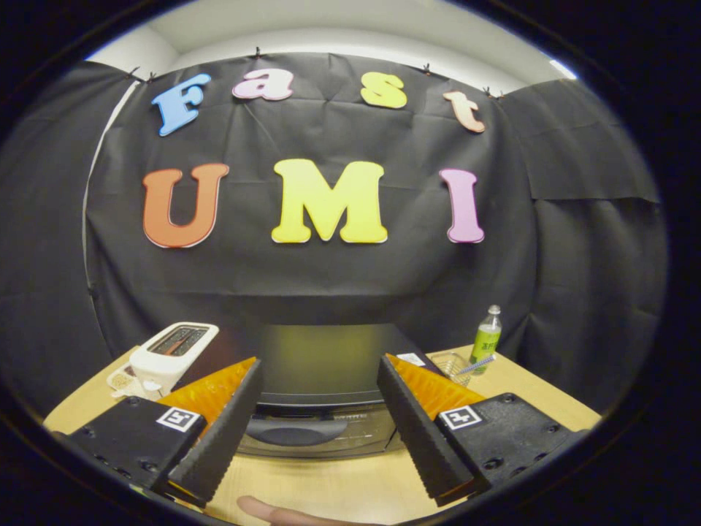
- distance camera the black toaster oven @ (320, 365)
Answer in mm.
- 277 millimetres
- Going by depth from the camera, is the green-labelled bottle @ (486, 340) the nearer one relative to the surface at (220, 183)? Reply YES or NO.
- YES
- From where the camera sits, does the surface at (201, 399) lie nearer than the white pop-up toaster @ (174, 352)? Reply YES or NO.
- YES
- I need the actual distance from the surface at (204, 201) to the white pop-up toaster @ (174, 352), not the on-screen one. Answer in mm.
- 528 millimetres
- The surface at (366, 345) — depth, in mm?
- 347 millimetres
